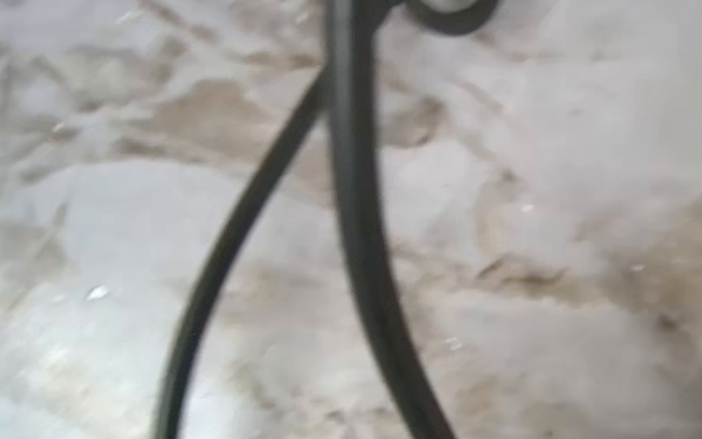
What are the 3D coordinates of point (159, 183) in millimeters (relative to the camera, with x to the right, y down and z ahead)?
(-40, -7, 146)

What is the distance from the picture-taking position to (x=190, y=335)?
0.140 meters

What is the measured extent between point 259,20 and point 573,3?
0.239 ft

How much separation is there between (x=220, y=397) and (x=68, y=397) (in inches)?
1.28

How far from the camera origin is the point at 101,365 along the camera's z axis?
0.473ft

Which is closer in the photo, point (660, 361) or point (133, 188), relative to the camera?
point (660, 361)

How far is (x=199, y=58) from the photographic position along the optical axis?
0.147 metres

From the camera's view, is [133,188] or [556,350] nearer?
[556,350]

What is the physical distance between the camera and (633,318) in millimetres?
119

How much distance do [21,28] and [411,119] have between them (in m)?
0.091

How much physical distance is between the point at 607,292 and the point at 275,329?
74 millimetres

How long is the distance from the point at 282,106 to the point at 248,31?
0.018 m

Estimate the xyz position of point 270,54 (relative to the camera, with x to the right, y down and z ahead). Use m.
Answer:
(-0.016, -0.035, 0.143)

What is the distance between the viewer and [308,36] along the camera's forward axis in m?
0.142

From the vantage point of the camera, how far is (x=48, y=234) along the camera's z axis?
5.91 inches

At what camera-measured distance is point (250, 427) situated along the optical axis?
135 mm

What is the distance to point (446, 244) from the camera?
0.130 m

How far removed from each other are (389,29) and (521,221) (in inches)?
2.03

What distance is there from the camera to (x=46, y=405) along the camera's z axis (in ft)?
0.478

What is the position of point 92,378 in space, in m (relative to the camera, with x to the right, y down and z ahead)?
(-0.053, 0.032, 0.144)

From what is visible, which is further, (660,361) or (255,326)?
(255,326)
